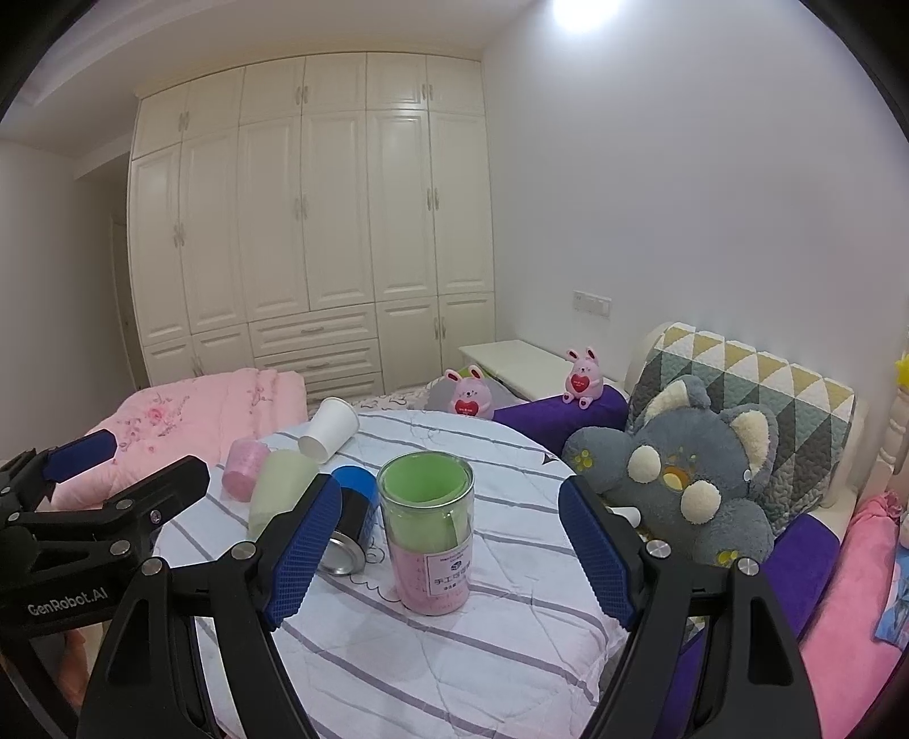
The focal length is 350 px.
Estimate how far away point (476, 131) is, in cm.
185.8
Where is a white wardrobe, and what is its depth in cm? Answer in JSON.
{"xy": [311, 216], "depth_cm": 175.5}
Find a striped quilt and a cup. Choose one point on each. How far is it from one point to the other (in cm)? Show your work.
Striped quilt: pixel (512, 665), depth ~ 20.0 cm
Cup: pixel (336, 422), depth ~ 50.1 cm
Difference in the image plane ~ 26.8 cm
Depth difference = 50.1 - 20.0 = 30.1 cm
Total distance = sqrt(difference in the image plane**2 + depth difference**2) = sqrt(26.8**2 + 30.1**2) = 40.3 cm
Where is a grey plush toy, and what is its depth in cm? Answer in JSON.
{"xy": [689, 465], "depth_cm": 62.6}
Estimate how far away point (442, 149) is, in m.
1.85
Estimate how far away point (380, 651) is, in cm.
21.8
